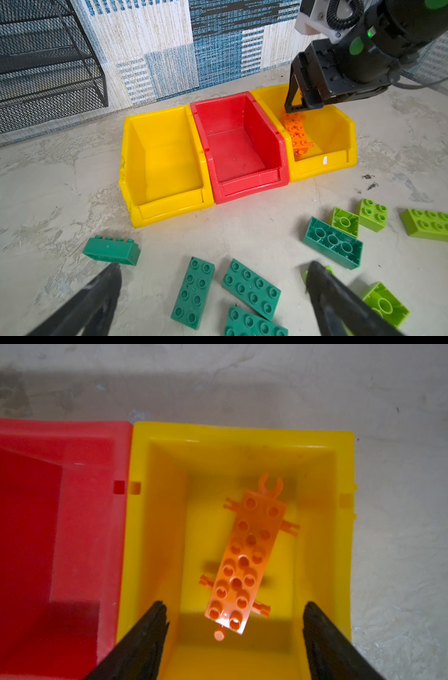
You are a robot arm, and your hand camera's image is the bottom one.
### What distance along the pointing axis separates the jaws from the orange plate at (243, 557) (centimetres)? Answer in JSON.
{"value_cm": 5.3}

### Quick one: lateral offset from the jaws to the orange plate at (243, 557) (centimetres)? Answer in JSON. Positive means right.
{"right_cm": 0.9}

